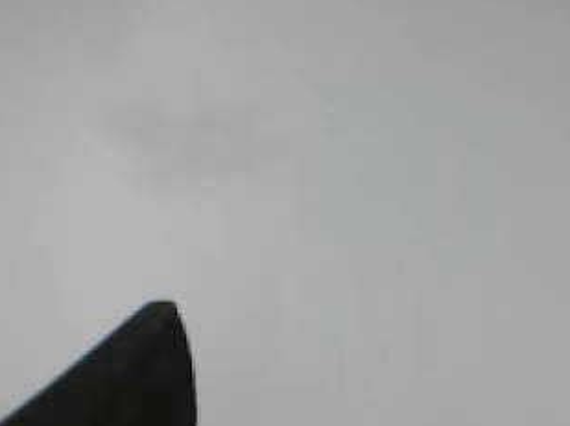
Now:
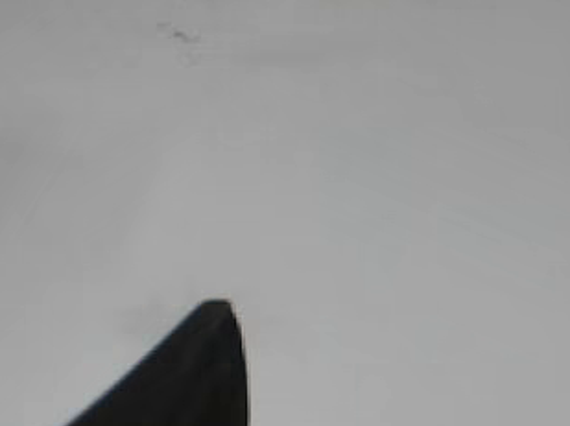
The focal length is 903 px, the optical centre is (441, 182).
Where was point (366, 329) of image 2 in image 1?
[376, 175]
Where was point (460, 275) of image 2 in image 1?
[488, 130]
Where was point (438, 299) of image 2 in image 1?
[459, 154]
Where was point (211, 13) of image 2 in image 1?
out of view
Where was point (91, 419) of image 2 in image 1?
on the gripper
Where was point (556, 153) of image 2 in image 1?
out of view
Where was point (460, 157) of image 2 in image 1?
out of view
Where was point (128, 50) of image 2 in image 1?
out of view
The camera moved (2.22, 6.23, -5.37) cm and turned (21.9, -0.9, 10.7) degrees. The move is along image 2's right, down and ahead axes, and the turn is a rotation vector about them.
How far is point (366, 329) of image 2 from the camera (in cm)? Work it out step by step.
Match in image 1: (376, 175)
Lens distortion: small
Corrected for the turn = (376, 175) rotated by (-21.9, 0.9, -10.7) degrees = (420, 547)
Shift in y = 547 − 329 = 218 px
Pixels from centre = 547 − 182 = 365 px
Depth = (focal length × move down − pixels from centre × move ahead) ÷ shift = (903 × 6.23 − 365 × (-5.37)) ÷ 218 = (5625.69 − (-1960.05)) ÷ 218 = 7585.74 ÷ 218 = 34.8 cm
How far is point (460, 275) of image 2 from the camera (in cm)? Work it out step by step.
Match in image 1: (488, 130)
Lens distortion: small
Corrected for the turn = (488, 130) rotated by (-21.9, 0.9, -10.7) degrees = (528, 474)
Shift in y = 474 − 275 = 199 px
Pixels from centre = 474 − 182 = 292 px
Depth = (focal length × move down − pixels from centre × move ahead) ÷ shift = (903 × 6.23 − 292 × (-5.37)) ÷ 199 = (5625.69 − (-1568.04)) ÷ 199 = 7193.73 ÷ 199 = 36.1 cm
